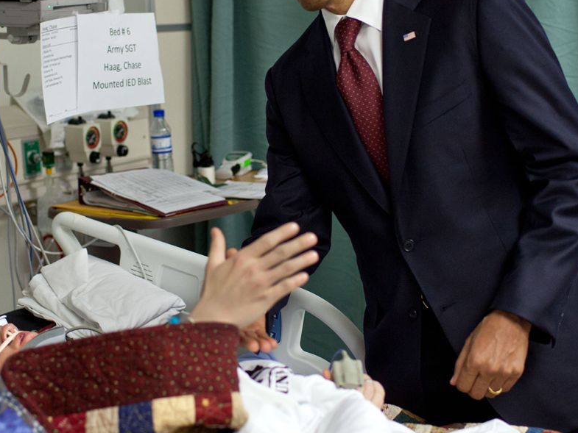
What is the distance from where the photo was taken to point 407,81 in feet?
5.86

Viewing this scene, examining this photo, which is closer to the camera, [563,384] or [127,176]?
[563,384]

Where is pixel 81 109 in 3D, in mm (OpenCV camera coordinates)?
(-527, -270, 2471)

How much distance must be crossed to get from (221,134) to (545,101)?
186 centimetres

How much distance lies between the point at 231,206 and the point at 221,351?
1421 millimetres

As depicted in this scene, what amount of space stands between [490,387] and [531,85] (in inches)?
20.3

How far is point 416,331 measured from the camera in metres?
1.87

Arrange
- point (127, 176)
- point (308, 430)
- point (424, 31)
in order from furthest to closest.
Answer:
point (127, 176) > point (424, 31) > point (308, 430)

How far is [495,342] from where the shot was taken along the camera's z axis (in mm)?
1646

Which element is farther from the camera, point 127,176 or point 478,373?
point 127,176

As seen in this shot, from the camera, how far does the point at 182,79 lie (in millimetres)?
3550

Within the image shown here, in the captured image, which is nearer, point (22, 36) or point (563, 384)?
point (563, 384)

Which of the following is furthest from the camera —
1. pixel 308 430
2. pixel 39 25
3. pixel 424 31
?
pixel 39 25

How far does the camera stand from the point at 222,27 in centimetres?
332

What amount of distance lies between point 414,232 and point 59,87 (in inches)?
41.3

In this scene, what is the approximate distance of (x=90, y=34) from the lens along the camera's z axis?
247cm

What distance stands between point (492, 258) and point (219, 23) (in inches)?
70.7

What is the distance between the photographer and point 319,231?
2.03 m

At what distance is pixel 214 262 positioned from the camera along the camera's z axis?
1.58 metres

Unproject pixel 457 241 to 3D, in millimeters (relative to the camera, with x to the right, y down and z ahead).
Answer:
(303, 44, 1792)

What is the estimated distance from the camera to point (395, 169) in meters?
1.81

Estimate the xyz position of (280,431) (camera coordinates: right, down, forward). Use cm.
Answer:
(-1, 30, 140)

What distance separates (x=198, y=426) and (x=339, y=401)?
219 millimetres
